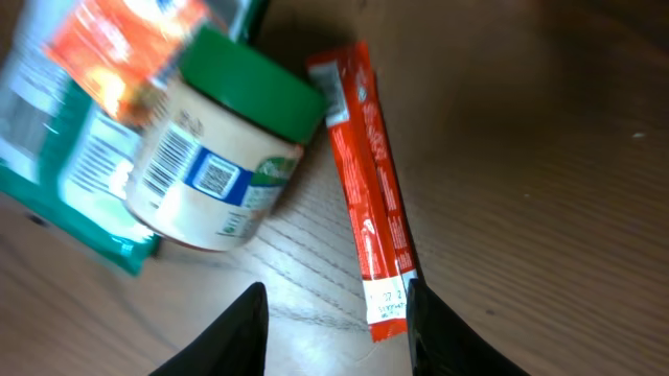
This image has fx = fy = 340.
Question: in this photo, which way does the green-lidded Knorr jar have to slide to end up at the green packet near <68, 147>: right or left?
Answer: left

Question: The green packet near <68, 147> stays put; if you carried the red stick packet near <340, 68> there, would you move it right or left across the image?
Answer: left

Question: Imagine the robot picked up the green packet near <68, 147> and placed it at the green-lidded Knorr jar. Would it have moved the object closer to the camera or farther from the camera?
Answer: closer

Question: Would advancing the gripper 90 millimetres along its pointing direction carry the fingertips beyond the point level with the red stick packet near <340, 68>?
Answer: no

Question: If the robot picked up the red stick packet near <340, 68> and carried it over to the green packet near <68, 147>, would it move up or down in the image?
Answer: down

